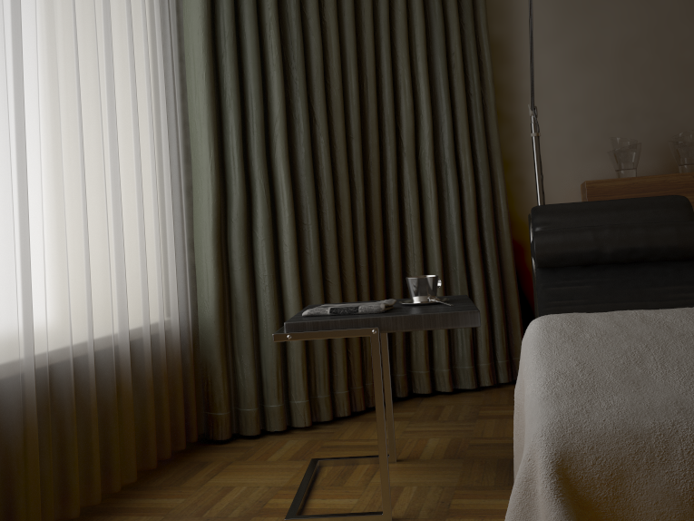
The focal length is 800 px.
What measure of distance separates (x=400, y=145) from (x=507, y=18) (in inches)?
38.6

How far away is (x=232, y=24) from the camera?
3017mm

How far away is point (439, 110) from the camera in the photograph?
360cm

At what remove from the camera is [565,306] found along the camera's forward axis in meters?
2.65

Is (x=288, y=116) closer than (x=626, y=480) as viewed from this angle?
No

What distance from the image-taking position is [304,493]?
2.34m

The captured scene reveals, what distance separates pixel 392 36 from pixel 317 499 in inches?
81.0

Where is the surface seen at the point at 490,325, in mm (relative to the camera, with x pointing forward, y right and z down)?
(3671, 651, 291)

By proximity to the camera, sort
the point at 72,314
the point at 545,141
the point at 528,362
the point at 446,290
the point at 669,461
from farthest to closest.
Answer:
the point at 545,141, the point at 446,290, the point at 72,314, the point at 528,362, the point at 669,461

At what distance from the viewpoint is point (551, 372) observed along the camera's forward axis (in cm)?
165

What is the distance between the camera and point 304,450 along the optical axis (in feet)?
9.41

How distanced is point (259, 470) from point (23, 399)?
892 millimetres

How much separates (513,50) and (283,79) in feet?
4.55

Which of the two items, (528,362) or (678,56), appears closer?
(528,362)

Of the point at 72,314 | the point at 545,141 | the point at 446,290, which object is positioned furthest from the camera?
the point at 545,141

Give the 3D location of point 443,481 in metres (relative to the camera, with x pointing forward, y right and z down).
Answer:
(2.41, 0.28, 0.64)

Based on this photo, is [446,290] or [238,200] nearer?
[238,200]

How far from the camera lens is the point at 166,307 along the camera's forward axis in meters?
2.83

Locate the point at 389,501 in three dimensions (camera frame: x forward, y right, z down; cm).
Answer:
(212, 11, 61)

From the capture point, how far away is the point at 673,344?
168cm

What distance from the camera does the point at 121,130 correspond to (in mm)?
2588

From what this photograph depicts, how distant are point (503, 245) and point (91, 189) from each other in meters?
2.01

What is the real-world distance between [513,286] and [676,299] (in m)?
1.18
